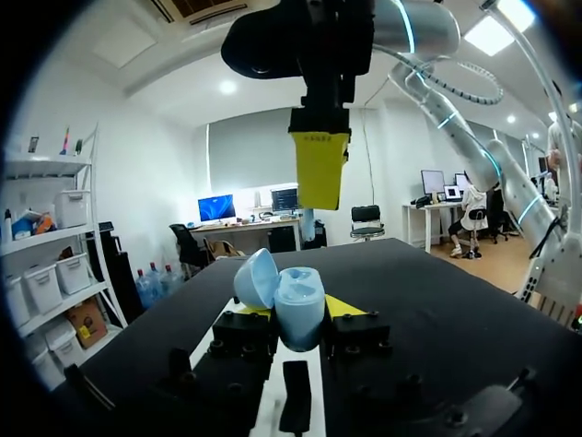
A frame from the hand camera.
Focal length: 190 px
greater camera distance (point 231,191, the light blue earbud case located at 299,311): point 231,191
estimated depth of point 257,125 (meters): 2.76
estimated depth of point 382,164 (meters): 2.65
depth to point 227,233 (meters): 2.57
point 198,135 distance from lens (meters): 2.89
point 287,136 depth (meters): 2.73
